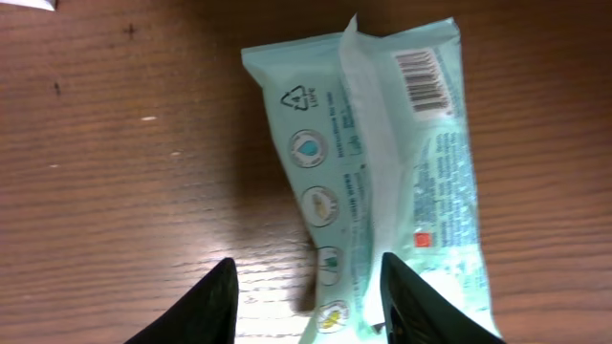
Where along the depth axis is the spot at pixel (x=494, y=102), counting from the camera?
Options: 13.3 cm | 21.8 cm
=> 13.3 cm
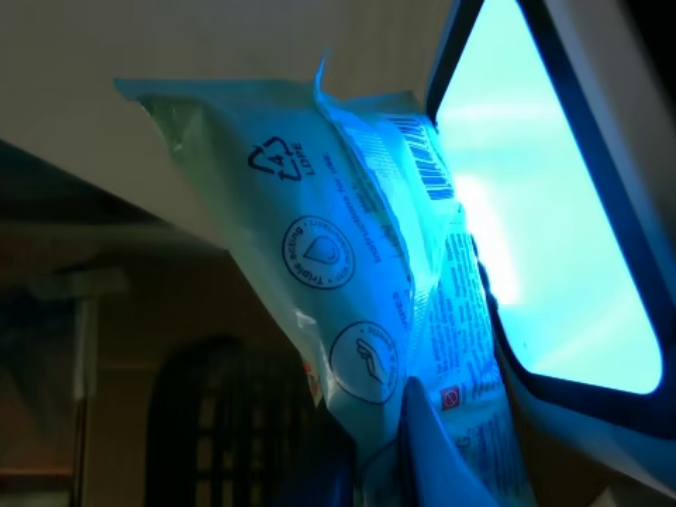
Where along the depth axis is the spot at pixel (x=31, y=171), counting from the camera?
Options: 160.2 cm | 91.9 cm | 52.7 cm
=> 91.9 cm
